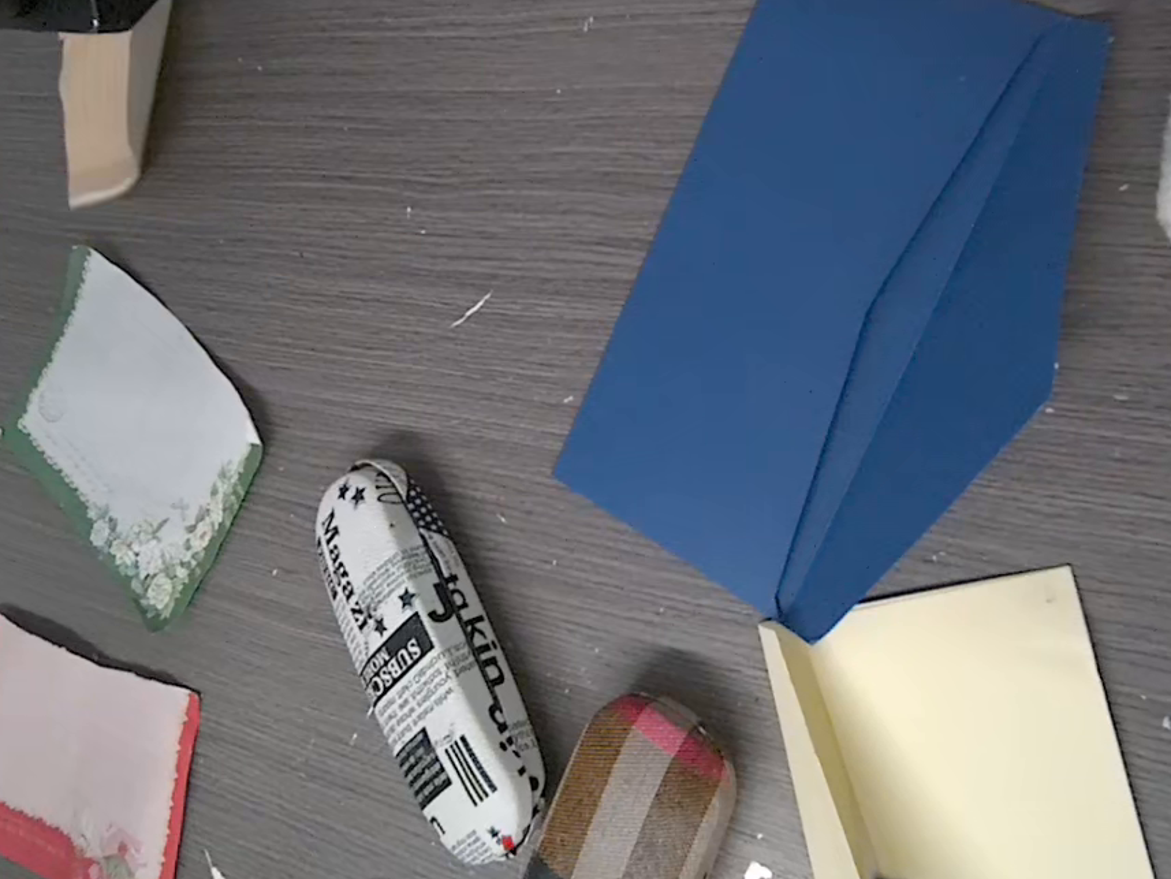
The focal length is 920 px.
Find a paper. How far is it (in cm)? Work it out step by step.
Location: (825, 371)
Edge pixels: (670, 206), (1053, 374)
Apparent size = sqrt((1053 - 670)^2 + (374 - 206)^2) = 418 px
Actual size ≈ 15.6 cm
Distance = focal length * actual size / apparent size = 920 * 15.6 / 418 = 34.3 cm
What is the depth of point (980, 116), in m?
0.318
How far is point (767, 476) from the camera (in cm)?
34.4
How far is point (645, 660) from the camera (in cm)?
36.3
